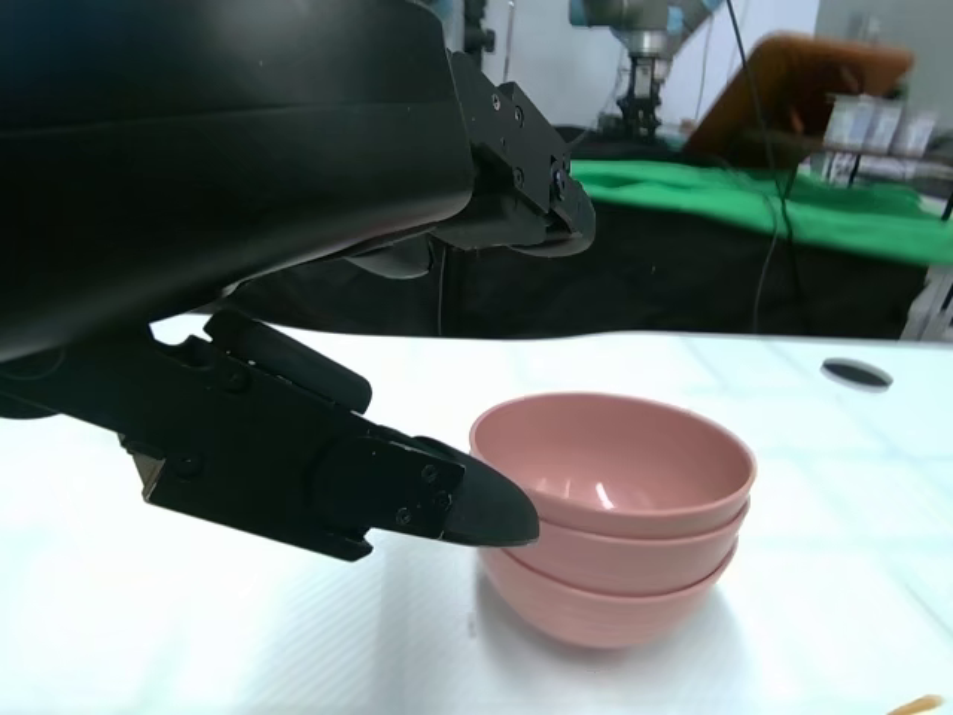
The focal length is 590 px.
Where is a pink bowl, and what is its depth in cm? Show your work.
Location: (577, 617)
Edges: (504, 599), (705, 598)
Size in the image = √((705 − 504)² + (599 − 598)²) = 201 px
Real size ≈ 7.6 cm
Distance = focal length × real size / size in the image = 590 × 7.6 / 201 = 22.3 cm
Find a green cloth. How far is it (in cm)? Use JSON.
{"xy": [879, 219], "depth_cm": 85.1}
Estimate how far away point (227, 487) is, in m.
0.083
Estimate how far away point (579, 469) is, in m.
0.293
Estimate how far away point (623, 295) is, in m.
0.823
